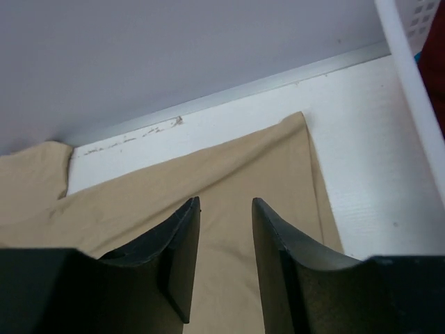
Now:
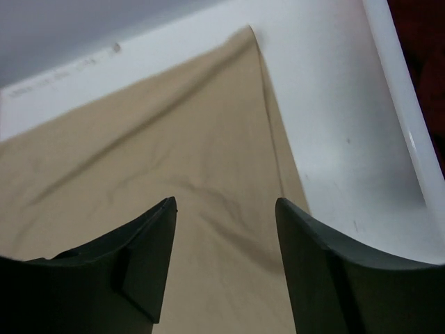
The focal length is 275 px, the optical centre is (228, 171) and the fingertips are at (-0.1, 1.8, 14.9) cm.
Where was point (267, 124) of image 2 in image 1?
[314, 200]
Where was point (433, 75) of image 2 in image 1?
out of view
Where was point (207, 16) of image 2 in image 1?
[262, 100]
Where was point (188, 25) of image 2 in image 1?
[245, 106]
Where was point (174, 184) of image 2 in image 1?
[223, 249]
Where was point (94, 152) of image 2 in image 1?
[150, 212]
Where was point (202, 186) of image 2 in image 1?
[250, 255]
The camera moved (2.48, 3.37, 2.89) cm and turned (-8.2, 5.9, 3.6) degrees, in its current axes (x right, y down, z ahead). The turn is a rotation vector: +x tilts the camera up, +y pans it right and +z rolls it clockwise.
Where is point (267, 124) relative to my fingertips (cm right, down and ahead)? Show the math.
Match in image 1: (314, 200)
Lens distortion: small
Without the rotation = (314, 200) rotated by (8.2, -5.9, -3.6) degrees = (284, 156)
Shift in y = 156 - 124 = 32 px
Pixels from centre = 156 - 171 = -15 px
Depth = (focal length * move down - pixels from centre * move ahead) / shift = (275 * 3.37 - (-15) * 2.89) / 32 = (926.75 - (-43.35)) / 32 = 970.1 / 32 = 30.3 cm
Right of the camera = (x - centre x) * depth / focal length = (267 - 228) * 30.3 / 275 = 4.3 cm
Down from the camera = (y - centre y) * depth / focal length = (124 - 171) * 30.3 / 275 = -5.2 cm
Offset = (right, down, depth) - fingertips = (4.3, -5.2, 30.3) - (-0.1, 1.8, 14.9) = (4.4, -7.0, 15.4) cm
Is that point where the fingertips would close? no
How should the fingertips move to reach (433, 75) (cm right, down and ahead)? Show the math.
Match in image 1: out of view, so can't triangulate
Depth by eye: about 18.3 cm
Right of the camera: about 13.9 cm
Down from the camera: about -6.5 cm
Offset = (right, down, depth) - fingertips = (13.9, -6.5, 18.3) - (-0.1, 1.8, 14.9) = (14.0, -8.3, 3.4) cm
Is that point where the fingertips would close? no
